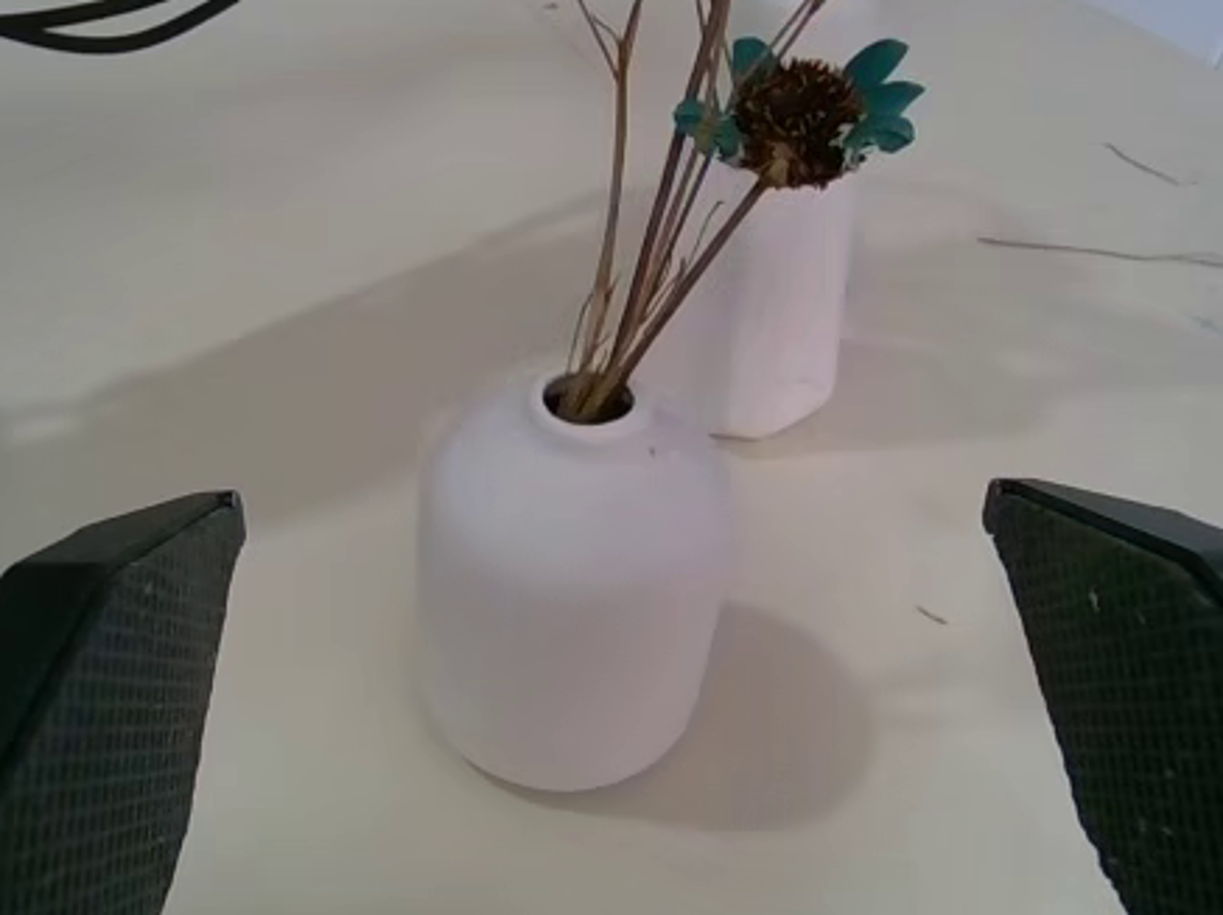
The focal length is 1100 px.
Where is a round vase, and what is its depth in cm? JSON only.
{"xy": [580, 547], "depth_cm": 22.0}
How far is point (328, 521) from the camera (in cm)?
33.5
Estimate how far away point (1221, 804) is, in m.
0.070
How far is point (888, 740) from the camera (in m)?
0.288
